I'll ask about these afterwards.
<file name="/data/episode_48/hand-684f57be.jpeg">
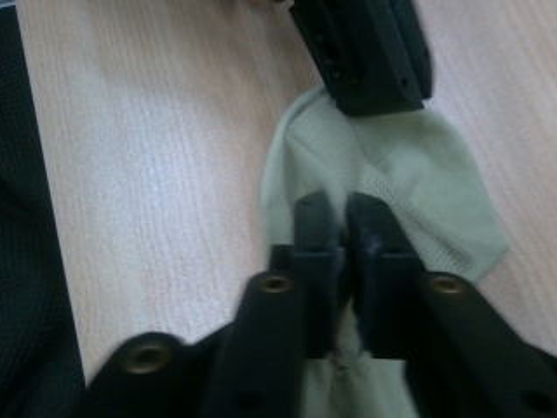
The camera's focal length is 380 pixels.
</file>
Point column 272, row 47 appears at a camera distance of 137 mm.
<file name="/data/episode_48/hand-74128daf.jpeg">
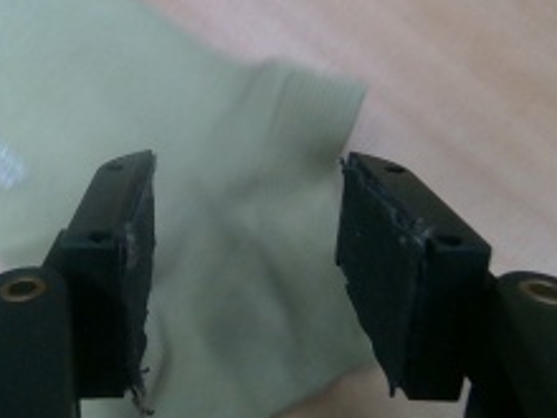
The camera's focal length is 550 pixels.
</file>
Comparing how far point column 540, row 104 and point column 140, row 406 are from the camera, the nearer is point column 140, row 406.
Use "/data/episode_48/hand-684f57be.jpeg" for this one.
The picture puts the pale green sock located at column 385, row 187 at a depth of 103 mm.
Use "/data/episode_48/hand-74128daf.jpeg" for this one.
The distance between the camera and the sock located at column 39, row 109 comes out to 136 mm.
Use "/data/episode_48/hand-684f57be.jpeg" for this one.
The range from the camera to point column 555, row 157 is 124 mm.
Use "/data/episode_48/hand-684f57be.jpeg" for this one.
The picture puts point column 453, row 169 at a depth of 106 mm.
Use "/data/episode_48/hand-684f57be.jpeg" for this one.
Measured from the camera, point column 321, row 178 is 100 mm away.
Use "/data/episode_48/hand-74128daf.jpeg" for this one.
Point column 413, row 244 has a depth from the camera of 77 mm.
